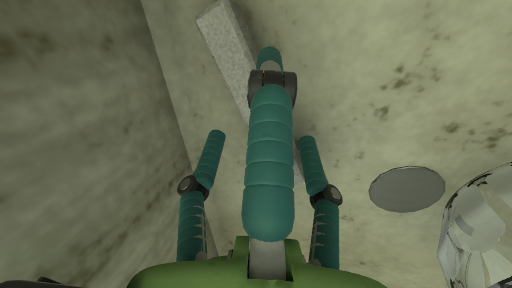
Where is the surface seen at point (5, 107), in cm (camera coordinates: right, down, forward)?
(-10.1, -1.5, 7.4)

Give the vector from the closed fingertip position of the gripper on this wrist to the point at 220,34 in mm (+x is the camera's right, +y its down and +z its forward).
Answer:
(-27, -54, -16)

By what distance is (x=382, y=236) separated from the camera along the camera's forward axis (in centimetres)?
21.2

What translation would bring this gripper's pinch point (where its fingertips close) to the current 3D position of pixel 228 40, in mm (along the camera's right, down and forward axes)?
(-23, -51, -16)

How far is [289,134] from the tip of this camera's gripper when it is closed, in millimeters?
79

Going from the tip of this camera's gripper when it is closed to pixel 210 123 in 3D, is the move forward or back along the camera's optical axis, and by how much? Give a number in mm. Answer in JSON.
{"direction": "forward", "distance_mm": 52}

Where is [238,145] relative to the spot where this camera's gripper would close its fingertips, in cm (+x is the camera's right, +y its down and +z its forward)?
(-2.3, 1.5, 5.9)

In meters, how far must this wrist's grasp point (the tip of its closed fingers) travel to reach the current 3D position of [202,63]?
0.08

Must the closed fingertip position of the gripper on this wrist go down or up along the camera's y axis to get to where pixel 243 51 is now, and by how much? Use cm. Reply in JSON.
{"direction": "up", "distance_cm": 4.5}

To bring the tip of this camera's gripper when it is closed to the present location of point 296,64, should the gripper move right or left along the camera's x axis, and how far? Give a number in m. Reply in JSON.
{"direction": "right", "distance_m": 0.025}

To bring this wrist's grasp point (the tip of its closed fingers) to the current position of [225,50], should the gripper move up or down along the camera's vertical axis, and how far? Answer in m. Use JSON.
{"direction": "up", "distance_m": 0.046}

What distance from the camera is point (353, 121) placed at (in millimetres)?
150

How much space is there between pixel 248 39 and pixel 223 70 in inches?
1.02

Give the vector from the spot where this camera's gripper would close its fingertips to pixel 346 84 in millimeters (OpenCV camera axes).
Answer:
(62, -30, 6)

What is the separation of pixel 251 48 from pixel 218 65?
0.03 metres

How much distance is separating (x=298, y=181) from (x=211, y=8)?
0.14m

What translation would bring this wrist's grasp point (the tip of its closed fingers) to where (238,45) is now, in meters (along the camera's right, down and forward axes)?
(-0.016, -0.048, -0.015)

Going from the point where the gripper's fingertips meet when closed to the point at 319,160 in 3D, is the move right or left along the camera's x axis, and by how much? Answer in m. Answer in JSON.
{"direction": "right", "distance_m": 0.039}

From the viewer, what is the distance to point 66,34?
91 millimetres

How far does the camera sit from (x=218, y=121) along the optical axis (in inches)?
7.04
